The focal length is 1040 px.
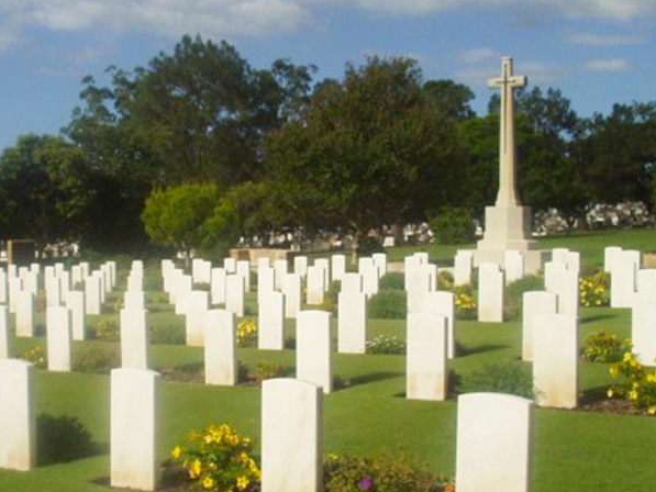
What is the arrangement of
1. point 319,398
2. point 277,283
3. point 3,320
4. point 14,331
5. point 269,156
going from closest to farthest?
point 319,398
point 3,320
point 14,331
point 277,283
point 269,156

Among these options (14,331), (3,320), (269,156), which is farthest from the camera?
(269,156)

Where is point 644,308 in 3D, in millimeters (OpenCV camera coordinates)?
(3852, 758, 12931)

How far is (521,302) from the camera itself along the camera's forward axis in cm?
1941

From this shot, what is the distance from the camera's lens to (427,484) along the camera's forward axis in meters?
7.41

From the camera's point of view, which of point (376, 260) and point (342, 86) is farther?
point (342, 86)

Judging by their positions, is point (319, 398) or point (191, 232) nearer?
point (319, 398)

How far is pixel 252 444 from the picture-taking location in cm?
885

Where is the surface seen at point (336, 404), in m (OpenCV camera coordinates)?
(0.10, 1.73, 11.39)

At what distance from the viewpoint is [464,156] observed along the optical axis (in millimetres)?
41515

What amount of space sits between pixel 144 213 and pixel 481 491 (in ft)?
117

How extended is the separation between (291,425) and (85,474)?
2.37m

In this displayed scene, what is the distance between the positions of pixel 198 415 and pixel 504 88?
2125 centimetres

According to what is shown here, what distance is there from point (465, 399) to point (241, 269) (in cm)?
1886

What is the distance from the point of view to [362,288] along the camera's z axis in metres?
19.4

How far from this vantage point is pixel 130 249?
164 feet

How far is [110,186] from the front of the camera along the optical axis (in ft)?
165

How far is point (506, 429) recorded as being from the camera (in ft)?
22.5

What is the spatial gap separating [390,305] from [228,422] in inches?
351

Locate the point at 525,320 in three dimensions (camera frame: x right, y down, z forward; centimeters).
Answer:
(253, 95, 1351)

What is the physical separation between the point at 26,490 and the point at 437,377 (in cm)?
486

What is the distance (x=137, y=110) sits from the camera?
63.3m

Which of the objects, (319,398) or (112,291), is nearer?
(319,398)
